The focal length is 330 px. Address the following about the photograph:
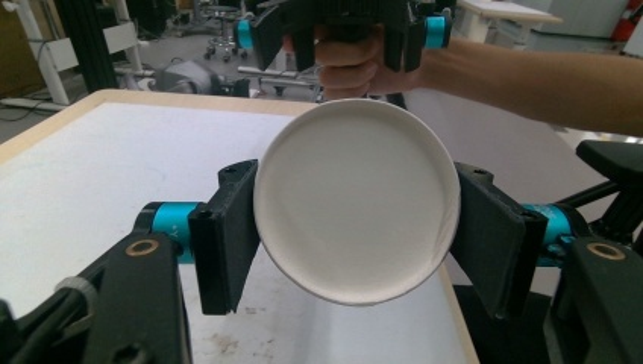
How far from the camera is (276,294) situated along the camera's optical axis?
274 mm

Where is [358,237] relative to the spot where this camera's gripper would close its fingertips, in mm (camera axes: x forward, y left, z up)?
(-26, 0, -7)

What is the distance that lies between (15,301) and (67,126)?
327mm

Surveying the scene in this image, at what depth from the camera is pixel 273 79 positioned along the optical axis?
2.545 metres

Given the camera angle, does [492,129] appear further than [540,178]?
Yes

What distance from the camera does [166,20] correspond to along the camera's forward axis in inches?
137.89

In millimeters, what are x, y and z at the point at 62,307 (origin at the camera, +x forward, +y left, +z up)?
(58, 46, -22)

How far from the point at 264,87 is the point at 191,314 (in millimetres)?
2342

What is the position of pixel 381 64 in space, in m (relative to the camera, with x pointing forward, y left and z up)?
(0.273, -0.049, 0.098)

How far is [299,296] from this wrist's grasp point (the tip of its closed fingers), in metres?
0.185

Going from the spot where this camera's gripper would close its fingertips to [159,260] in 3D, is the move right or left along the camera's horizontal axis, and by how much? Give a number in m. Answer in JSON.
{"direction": "left", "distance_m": 0.041}

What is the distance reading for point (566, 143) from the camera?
85.36 inches

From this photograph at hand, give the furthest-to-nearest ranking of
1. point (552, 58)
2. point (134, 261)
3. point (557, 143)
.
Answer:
point (557, 143)
point (552, 58)
point (134, 261)

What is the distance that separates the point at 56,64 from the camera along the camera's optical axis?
1.789m

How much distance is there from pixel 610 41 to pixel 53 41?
240.80 inches

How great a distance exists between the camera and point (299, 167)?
3.42 inches

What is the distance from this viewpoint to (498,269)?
7.0cm

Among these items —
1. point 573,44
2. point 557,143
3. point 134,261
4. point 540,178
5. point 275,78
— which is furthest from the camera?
point 573,44

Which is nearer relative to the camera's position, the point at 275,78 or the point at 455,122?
the point at 455,122

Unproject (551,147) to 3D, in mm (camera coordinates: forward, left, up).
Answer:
(2091, -1469, 219)

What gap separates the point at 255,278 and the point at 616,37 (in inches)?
240.05

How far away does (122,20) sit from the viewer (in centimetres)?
241.0

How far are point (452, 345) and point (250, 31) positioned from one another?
258 millimetres

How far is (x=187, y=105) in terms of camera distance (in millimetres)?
588

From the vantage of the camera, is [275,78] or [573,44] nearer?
[275,78]

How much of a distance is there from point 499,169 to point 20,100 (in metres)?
2.758

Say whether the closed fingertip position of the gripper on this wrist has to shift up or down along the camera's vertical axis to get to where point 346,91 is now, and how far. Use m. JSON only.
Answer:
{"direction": "up", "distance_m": 0.081}
